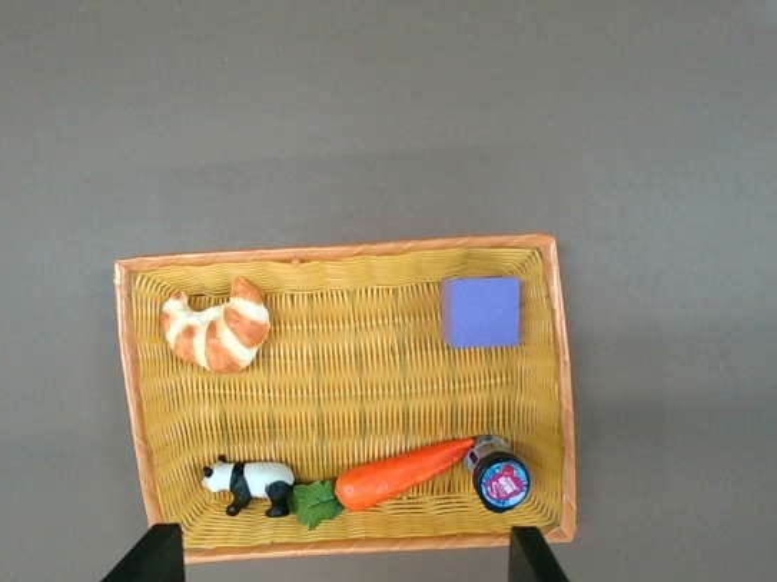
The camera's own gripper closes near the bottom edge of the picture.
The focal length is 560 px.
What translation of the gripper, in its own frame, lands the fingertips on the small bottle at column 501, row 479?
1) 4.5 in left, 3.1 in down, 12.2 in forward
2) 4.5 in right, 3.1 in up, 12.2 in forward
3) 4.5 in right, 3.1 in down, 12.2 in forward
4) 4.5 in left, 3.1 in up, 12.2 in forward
3
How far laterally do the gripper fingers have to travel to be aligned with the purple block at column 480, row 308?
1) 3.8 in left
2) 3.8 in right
2
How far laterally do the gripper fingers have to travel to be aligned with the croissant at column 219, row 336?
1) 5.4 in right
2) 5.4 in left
2
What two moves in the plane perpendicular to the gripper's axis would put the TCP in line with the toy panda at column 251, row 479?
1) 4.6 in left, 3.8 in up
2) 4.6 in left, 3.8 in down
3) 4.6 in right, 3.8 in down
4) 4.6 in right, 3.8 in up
2
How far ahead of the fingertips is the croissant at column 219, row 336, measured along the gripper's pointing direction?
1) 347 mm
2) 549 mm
1
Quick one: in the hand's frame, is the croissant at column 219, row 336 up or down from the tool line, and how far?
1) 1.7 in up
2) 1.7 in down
1
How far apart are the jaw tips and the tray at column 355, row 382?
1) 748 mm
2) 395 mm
2
